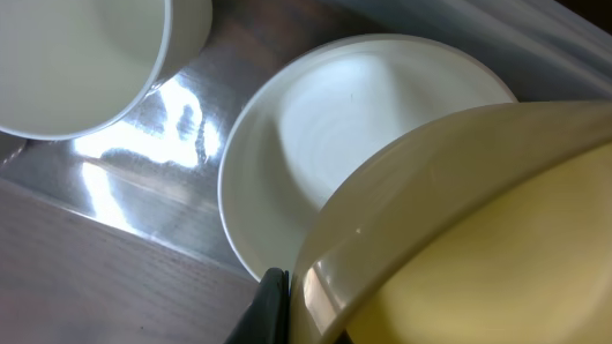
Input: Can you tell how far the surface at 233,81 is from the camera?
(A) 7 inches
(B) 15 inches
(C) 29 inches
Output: A
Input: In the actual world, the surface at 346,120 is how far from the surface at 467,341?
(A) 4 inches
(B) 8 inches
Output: A
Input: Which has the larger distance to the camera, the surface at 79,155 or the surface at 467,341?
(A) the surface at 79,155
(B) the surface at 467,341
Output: A
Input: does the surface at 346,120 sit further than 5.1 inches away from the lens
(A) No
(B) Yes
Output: B
